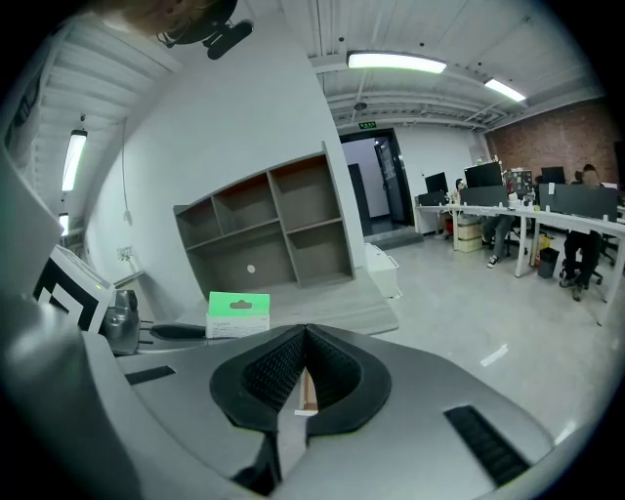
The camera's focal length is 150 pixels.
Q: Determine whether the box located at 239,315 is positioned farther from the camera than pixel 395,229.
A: no
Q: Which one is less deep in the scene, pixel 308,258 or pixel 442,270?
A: pixel 308,258
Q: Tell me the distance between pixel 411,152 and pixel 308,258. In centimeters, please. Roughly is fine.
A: 359 cm
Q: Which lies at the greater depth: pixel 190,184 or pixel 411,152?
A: pixel 411,152
